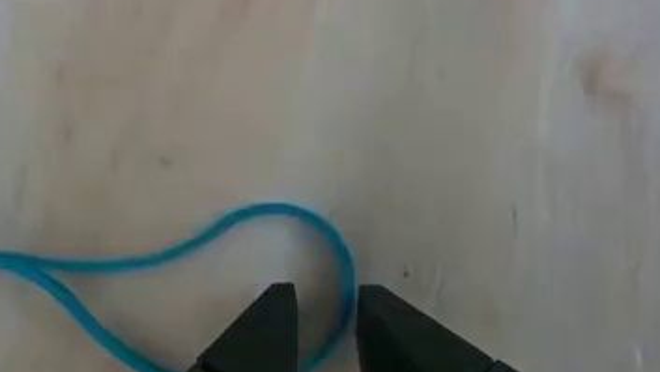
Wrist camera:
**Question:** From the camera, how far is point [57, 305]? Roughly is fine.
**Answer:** 11cm, roughly.

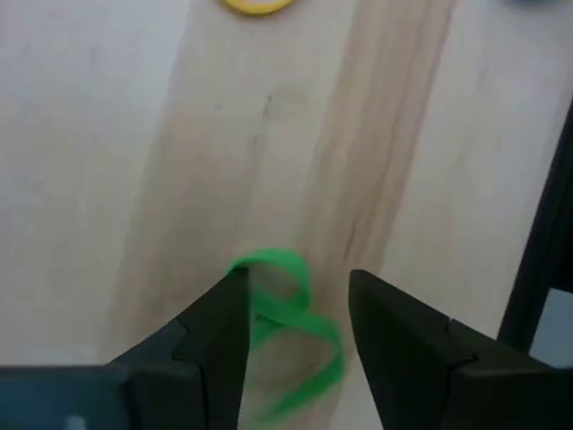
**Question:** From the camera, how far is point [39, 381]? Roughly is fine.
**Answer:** 3cm, roughly.

